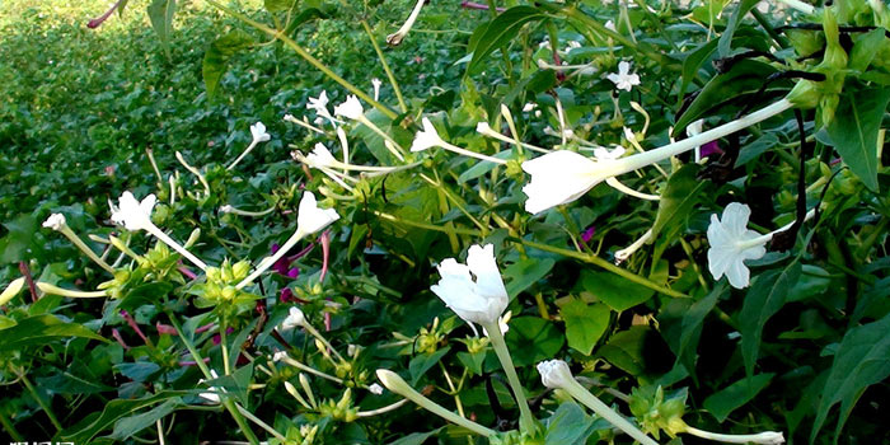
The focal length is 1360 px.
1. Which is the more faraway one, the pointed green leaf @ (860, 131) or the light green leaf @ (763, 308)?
the light green leaf
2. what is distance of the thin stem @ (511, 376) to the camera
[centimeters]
about 26.9cm
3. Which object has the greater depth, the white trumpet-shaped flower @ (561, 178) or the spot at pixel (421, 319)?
the spot at pixel (421, 319)
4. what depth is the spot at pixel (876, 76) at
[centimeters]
about 26.1cm
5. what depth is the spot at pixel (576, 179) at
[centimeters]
about 25.9cm
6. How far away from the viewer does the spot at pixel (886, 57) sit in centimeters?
about 26.1cm
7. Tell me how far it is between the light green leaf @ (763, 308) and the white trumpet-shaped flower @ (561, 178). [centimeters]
about 7.9cm
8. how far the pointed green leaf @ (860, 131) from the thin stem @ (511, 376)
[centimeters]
about 8.2cm
